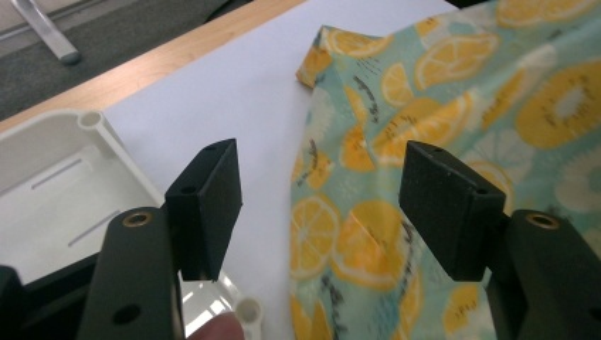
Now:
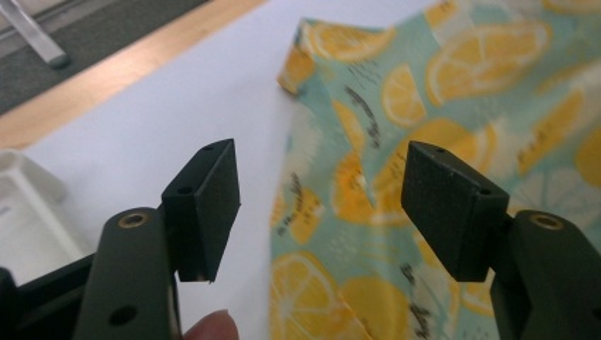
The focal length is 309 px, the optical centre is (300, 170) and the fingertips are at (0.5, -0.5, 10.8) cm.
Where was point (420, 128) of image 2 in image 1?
[408, 106]
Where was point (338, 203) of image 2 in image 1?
[345, 160]
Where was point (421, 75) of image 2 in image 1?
[411, 70]
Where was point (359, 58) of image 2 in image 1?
[365, 56]
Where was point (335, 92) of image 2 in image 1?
[346, 79]
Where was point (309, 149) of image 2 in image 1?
[325, 121]
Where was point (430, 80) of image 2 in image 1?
[417, 73]
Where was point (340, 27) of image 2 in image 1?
[351, 34]
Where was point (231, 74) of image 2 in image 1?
[256, 69]
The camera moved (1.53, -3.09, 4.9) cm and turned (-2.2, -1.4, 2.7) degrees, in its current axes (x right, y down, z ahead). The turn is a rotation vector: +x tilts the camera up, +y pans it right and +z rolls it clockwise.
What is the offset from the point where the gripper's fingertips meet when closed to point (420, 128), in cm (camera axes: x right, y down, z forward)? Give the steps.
In image 1: (408, 106)
Lens distortion: small
With the camera's turn undone = (408, 106) rotated by (2.2, 1.4, -2.7) degrees = (414, 88)
Parallax in y = 88 - 128 = -40 px
Pixels from centre = 88 - 170 = -82 px
Depth = (focal length × move down - pixels from centre × move ahead) / parallax = (309 × (-3.09) - (-82) × 4.9) / (-40) = (-954.81 - (-401.8)) / (-40) = -553.01 / (-40) = 13.8 cm
Right of the camera = (x - centre x) × depth / focal length = (420 - 300) × 13.8 / 309 = 5.4 cm
Down from the camera = (y - centre y) × depth / focal length = (128 - 170) × 13.8 / 309 = -1.9 cm
From the fingertips = (right, down, depth) - fingertips = (5.4, -1.9, 13.8) - (0.5, -0.5, 10.8) = (4.9, -1.4, 3.0) cm
Between the fingers? no
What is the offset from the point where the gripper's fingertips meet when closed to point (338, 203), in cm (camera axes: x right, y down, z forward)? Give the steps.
In image 1: (345, 160)
Lens distortion: small
With the camera's turn undone = (345, 160) rotated by (2.2, 1.4, -2.7) degrees = (352, 146)
Parallax in y = 146 - 203 = -57 px
Pixels from centre = 146 - 170 = -24 px
Depth = (focal length × move down - pixels from centre × move ahead) / parallax = (309 × (-3.09) - (-24) × 4.9) / (-57) = (-954.81 - (-117.6)) / (-57) = -837.21 / (-57) = 14.7 cm
Right of the camera = (x - centre x) × depth / focal length = (338 - 300) × 14.7 / 309 = 1.8 cm
Down from the camera = (y - centre y) × depth / focal length = (203 - 170) × 14.7 / 309 = 1.6 cm
From the fingertips = (right, down, depth) - fingertips = (1.8, 1.6, 14.7) - (0.5, -0.5, 10.8) = (1.3, 2.1, 3.9) cm
Between the fingers? no
